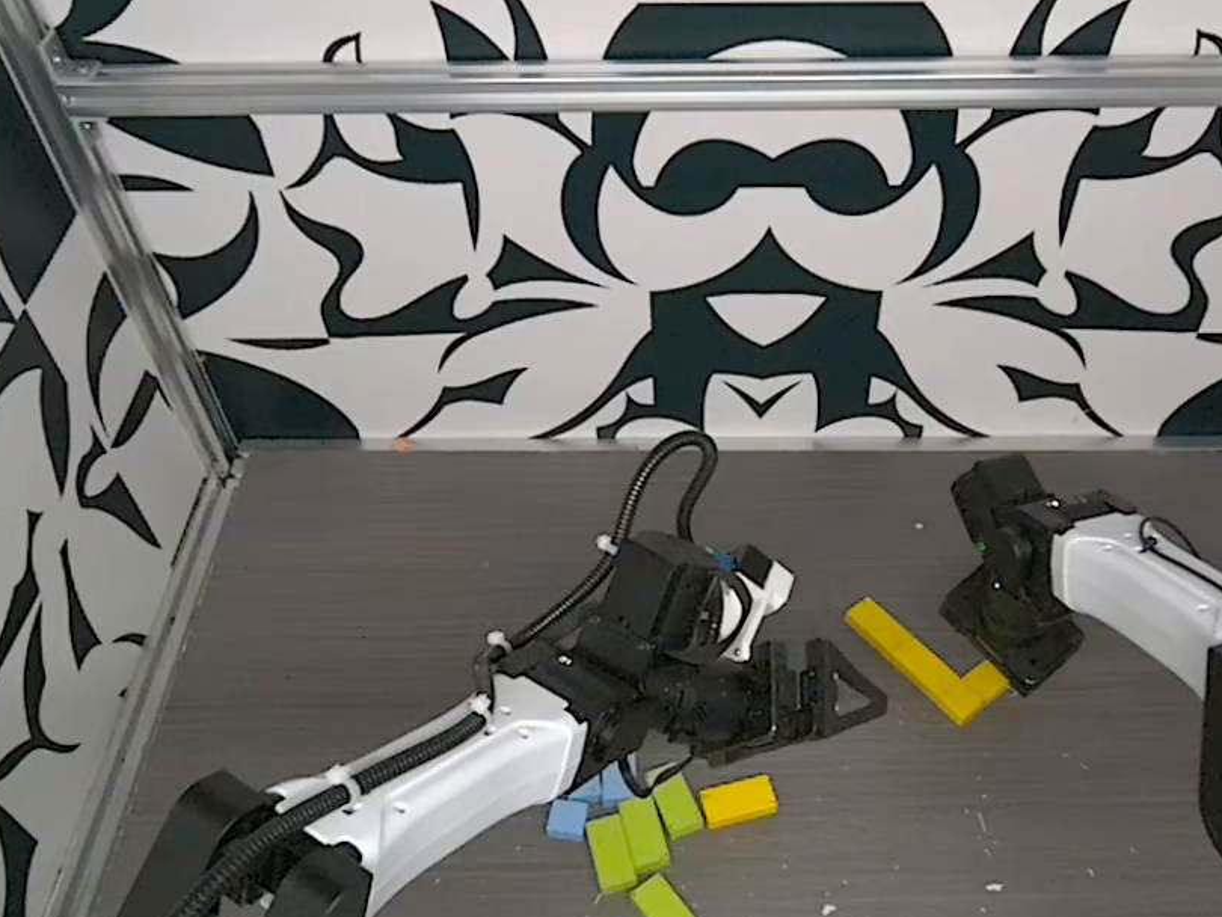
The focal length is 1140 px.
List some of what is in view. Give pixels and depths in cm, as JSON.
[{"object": "yellow block", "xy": [724, 806], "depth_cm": 95.7}, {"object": "green block", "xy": [657, 901], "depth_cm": 90.2}, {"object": "green block upright pair", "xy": [625, 846], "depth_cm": 93.1}]
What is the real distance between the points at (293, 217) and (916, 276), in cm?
59.0
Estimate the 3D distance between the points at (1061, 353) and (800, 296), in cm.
28.7
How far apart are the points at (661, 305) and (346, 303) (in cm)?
31.2
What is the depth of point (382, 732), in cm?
56.6
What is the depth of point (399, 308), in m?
1.138
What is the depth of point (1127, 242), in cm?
109.1
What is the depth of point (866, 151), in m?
1.010
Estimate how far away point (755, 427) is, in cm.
124.9
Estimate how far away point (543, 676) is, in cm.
64.8
